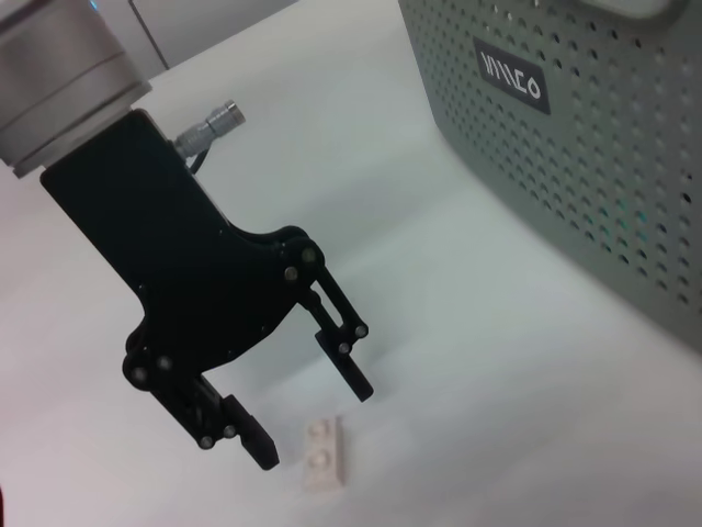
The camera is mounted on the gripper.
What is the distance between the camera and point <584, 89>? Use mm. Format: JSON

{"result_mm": 241}

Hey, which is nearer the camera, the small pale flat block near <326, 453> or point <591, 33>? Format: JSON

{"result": "point <591, 33>"}

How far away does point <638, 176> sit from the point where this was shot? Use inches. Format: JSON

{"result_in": 9.5}

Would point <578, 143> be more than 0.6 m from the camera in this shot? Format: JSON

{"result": false}

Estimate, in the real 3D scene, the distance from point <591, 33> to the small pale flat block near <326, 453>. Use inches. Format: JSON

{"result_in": 8.0}

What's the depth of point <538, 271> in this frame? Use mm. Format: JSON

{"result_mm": 343}

